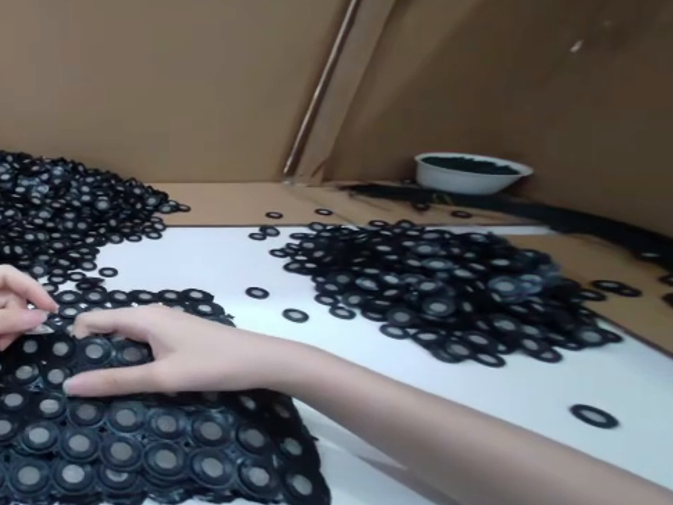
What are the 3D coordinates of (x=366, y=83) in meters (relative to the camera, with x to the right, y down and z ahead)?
(0.035, -0.281, 0.674)

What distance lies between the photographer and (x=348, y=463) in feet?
0.940

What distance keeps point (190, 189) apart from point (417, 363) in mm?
387

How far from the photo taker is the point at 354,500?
267mm

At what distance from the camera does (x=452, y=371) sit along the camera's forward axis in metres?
0.400

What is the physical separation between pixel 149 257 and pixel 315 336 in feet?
0.565

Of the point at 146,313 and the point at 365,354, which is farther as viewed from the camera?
the point at 365,354

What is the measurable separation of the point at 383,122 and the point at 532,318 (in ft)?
1.352

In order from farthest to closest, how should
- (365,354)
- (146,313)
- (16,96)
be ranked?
(16,96)
(365,354)
(146,313)

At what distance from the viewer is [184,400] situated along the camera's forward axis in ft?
0.831

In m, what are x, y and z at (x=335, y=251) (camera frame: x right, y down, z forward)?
(0.002, -0.002, 0.508)

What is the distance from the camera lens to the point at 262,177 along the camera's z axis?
2.323ft

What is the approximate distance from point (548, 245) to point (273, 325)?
0.357 m

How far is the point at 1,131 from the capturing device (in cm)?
49.0

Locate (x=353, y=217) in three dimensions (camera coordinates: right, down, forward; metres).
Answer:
(0.021, -0.056, 0.645)

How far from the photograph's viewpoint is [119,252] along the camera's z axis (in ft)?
1.408

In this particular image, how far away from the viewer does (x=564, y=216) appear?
757 millimetres

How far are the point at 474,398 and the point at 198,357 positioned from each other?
0.200 metres

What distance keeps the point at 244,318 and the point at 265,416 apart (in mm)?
127

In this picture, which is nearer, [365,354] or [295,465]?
[295,465]

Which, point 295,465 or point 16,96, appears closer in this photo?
point 295,465

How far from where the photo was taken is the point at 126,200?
1.652 feet

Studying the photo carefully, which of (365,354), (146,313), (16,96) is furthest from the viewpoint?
(16,96)
